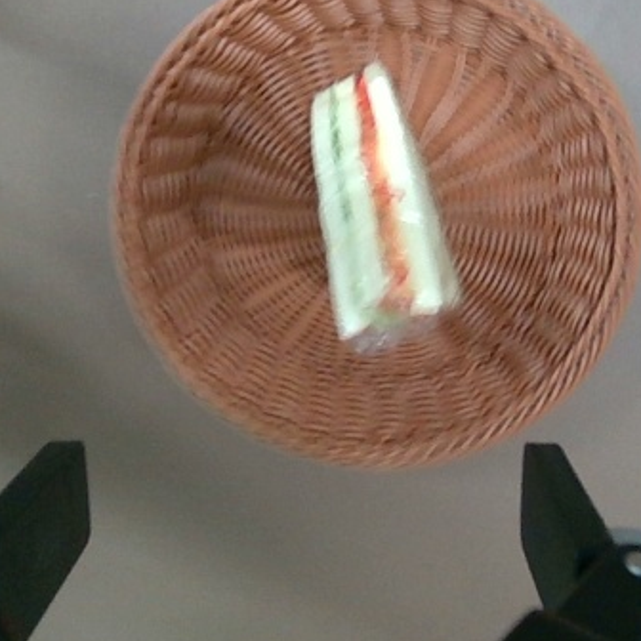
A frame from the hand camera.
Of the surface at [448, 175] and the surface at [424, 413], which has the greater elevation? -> the surface at [424, 413]
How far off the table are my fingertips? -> ~12.1 inches
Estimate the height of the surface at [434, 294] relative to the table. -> ~5.0 inches
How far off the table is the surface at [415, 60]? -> ~0.6 inches
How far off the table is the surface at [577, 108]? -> ~1.9 inches
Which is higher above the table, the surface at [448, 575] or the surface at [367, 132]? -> the surface at [367, 132]
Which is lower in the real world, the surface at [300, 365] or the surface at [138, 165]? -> the surface at [300, 365]
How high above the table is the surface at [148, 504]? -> ~0.0 inches
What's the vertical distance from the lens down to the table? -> ~17.8 inches
